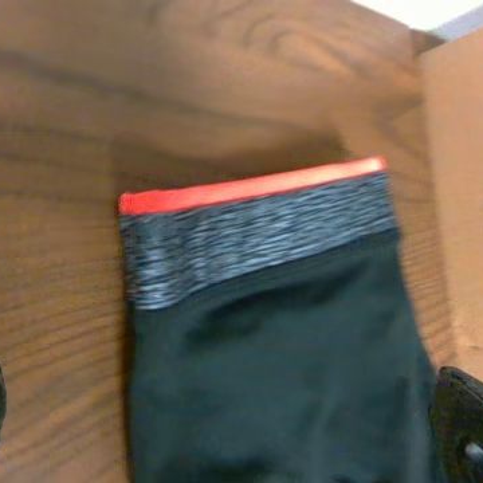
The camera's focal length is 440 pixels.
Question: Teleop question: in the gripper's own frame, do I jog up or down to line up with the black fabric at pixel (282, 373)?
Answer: down

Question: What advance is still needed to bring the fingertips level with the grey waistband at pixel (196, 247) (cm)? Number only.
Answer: 10.2

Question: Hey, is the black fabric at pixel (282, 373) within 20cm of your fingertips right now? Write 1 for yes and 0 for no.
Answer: 1

